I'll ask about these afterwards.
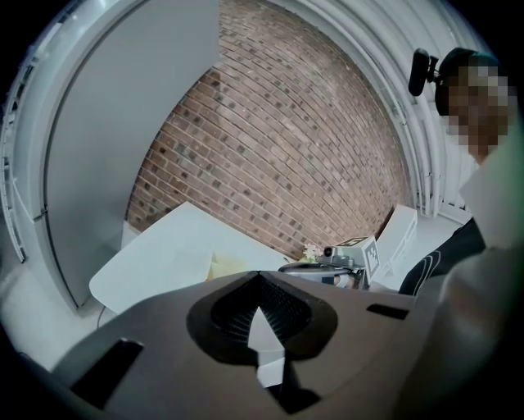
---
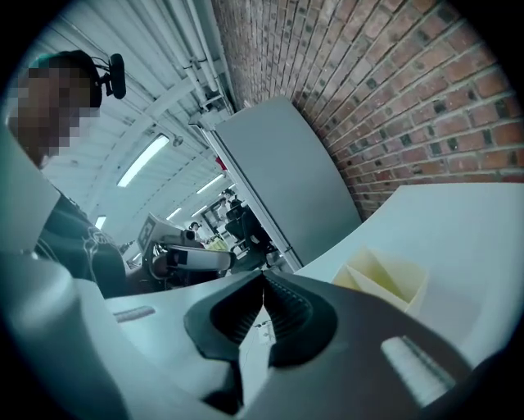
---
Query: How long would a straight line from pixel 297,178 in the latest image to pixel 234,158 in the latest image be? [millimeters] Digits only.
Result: 356
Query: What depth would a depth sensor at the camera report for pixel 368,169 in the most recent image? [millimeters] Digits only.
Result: 498
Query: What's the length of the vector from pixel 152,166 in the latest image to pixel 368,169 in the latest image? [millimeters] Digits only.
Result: 3356
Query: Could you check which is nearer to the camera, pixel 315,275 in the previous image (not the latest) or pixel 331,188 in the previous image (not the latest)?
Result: pixel 315,275 in the previous image (not the latest)
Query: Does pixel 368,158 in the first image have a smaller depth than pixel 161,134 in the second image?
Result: Yes
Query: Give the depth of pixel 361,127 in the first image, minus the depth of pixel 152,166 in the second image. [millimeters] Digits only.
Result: -1330
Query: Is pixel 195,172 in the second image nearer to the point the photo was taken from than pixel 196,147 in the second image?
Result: No
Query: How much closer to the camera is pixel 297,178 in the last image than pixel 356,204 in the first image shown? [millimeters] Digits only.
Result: 277
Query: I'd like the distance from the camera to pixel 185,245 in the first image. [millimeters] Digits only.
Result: 362
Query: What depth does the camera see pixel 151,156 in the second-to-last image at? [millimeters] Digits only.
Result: 525
